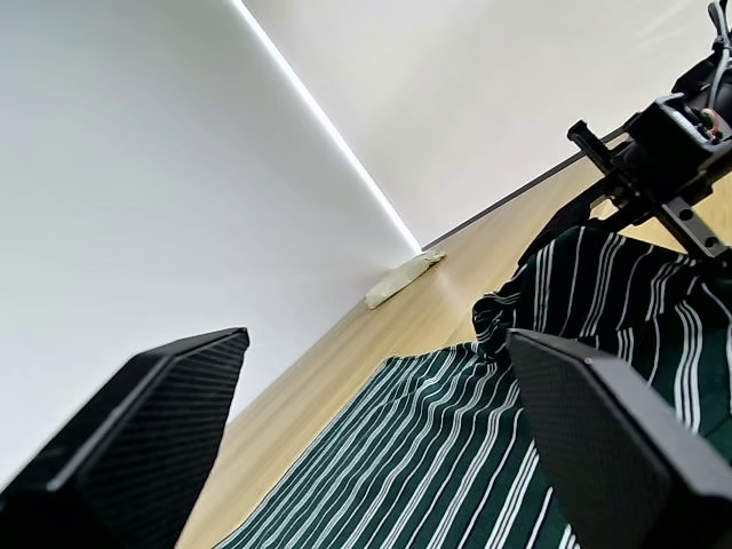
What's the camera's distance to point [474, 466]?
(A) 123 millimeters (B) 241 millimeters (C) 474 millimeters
B
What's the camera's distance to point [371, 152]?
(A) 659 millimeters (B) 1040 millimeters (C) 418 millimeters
B
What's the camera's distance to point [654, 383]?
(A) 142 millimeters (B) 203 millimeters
B
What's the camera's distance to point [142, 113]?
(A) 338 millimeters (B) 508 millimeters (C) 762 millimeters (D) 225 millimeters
C
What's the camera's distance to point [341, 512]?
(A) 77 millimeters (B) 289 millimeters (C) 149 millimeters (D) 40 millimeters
B
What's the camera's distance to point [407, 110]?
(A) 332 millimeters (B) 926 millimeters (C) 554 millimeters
B
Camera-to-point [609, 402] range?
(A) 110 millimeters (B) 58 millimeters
B
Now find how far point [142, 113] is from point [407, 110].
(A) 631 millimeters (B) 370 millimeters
A
